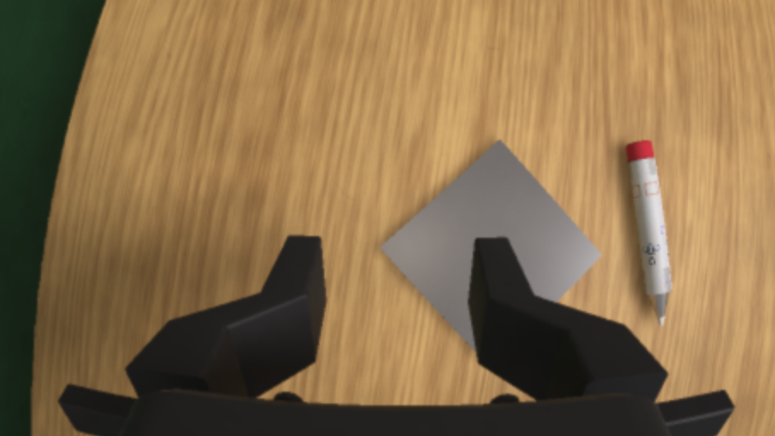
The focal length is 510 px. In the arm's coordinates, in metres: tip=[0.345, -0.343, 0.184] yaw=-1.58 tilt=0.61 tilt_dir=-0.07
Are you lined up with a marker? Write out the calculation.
Marker: at (651, 224)
Going straight down, the gripper lands at: (387, 261)
Offset right in the picture ≈ 0.134 m
Offset up in the picture ≈ 0.015 m
Picture right, in the arm's axes = (cos(yaw), sin(yaw)) = (cos(-1.58), sin(-1.58)) = (-0.009, -1.000)
Picture up, in the arm's axes = (-sin(yaw), cos(yaw)) = (1.000, -0.009)
Move = offset right × picture right + offset up × picture up = 0.134 × (-0.009, -1.000) + 0.015 × (1.000, -0.009) = (0.014, -0.134) m
Goal = tip + move = (0.345, -0.343) + (0.014, -0.134) = (0.359, -0.477) m
Distance to move = √(0.014² + (-0.134)²) = 0.135 m
Lined up (within 0.02 m)? 0.135 ≥ 0.02, so no
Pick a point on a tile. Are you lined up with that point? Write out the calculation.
Tile: at (489, 211)
Going straight down, the gripper lands at: (387, 261)
Offset right in the picture ≈ 0.049 m
Offset up in the picture ≈ 0.024 m
Picture right, in the arm's axes = (cos(yaw), sin(yaw)) = (cos(-1.58), sin(-1.58)) = (-0.009, -1.000)
Picture up, in the arm's axes = (-sin(yaw), cos(yaw)) = (1.000, -0.009)
Move = offset right × picture right + offset up × picture up = 0.049 × (-0.009, -1.000) + 0.024 × (1.000, -0.009) = (0.024, -0.049) m
Goal = tip + move = (0.345, -0.343) + (0.024, -0.049) = (0.369, -0.392) m
Distance to move = √(0.024² + (-0.049)²) = 0.055 m
Lined up (within 0.02 m)? 0.055 ≥ 0.02, so no
